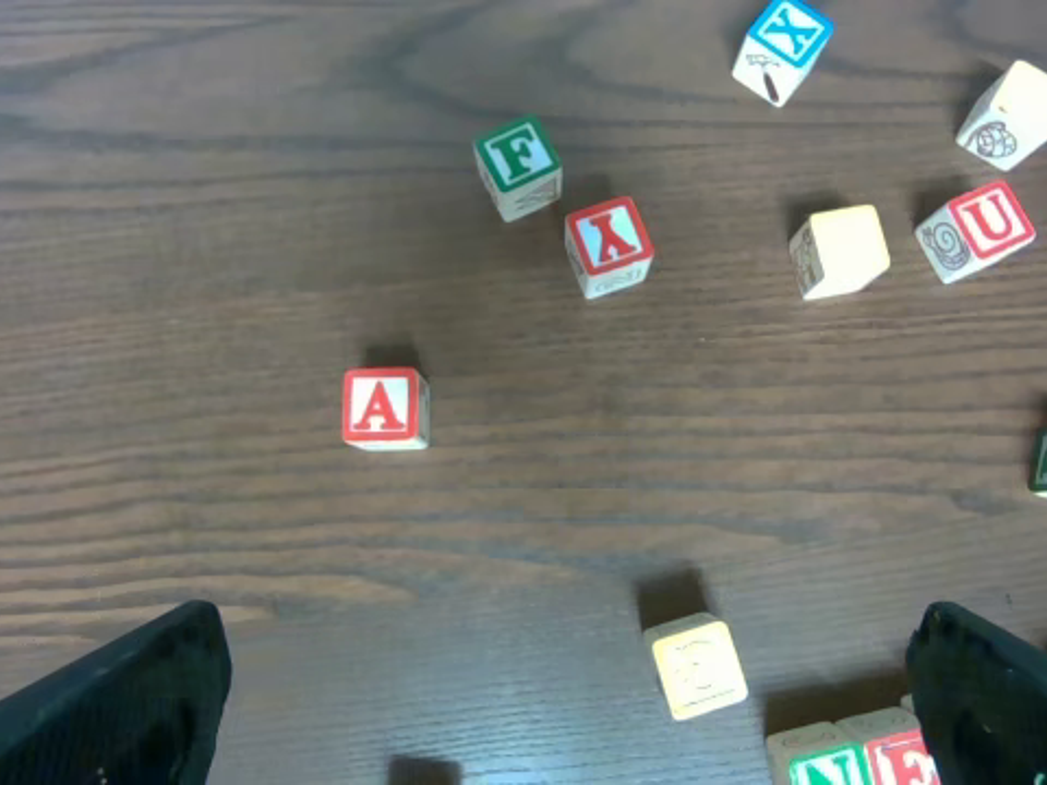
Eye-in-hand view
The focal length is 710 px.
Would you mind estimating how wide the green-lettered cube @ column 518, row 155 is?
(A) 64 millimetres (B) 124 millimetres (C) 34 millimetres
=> C
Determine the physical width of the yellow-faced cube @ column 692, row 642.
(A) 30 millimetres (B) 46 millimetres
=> A
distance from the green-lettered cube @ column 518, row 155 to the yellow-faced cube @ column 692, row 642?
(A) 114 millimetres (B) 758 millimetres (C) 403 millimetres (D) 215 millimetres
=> D
